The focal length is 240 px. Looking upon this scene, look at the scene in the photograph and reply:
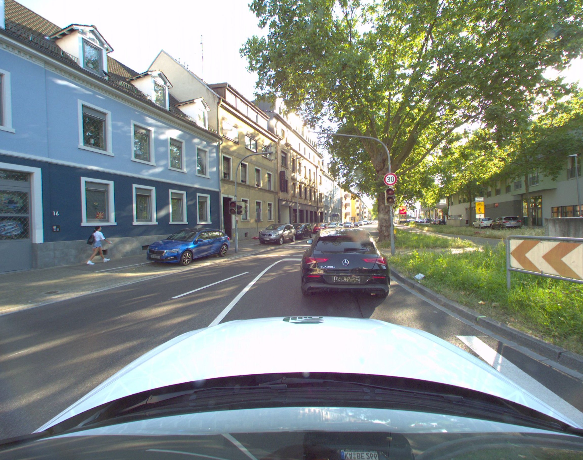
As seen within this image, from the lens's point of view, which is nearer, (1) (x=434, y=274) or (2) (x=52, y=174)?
(1) (x=434, y=274)

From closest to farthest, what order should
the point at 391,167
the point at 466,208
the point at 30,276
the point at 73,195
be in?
the point at 30,276
the point at 73,195
the point at 391,167
the point at 466,208

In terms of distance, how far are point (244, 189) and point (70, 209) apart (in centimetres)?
1316

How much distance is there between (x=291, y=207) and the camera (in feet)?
106

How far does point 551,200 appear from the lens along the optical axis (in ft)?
89.9

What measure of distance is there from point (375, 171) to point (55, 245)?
16.5 metres

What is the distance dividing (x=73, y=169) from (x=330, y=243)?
1190cm

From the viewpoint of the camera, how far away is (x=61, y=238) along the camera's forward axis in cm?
1031

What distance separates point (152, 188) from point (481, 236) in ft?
72.7

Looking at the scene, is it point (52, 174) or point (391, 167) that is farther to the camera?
point (391, 167)

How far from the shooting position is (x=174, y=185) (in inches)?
605

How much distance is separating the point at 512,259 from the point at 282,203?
85.6ft

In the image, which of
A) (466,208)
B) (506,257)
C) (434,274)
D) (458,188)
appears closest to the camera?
(506,257)

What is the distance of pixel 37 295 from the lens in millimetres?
6450

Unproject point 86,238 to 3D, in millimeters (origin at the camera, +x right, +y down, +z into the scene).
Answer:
(-8401, 346, 10338)

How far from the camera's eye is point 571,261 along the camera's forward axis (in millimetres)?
3414

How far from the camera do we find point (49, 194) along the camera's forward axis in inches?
388

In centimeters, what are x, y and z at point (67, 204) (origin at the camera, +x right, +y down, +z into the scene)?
(-929, -107, 1048)

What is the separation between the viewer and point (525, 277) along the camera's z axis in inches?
169

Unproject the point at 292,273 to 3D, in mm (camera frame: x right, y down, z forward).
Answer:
(35, 1338, 7701)

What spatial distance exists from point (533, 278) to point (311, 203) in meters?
37.3

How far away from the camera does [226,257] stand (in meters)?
12.8

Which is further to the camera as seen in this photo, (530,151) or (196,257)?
(530,151)
